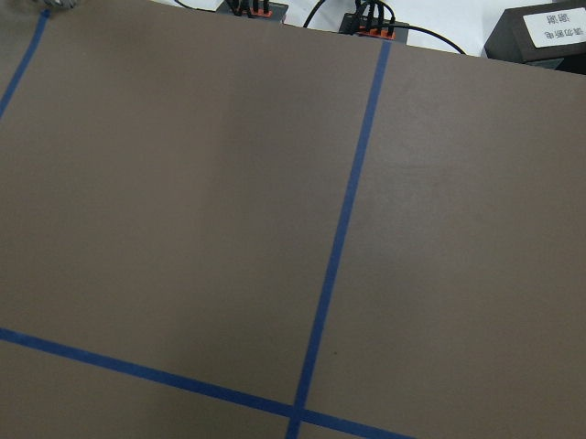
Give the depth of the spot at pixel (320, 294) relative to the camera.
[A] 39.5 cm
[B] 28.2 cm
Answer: [A] 39.5 cm
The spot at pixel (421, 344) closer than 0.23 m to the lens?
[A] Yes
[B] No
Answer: [B] No
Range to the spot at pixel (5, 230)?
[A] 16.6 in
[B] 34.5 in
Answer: [A] 16.6 in
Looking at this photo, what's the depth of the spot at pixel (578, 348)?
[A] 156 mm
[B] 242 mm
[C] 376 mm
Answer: [C] 376 mm
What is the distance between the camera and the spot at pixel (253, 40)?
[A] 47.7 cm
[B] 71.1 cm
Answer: [A] 47.7 cm
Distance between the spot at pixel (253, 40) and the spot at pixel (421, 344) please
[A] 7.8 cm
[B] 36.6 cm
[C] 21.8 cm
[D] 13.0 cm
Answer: [B] 36.6 cm
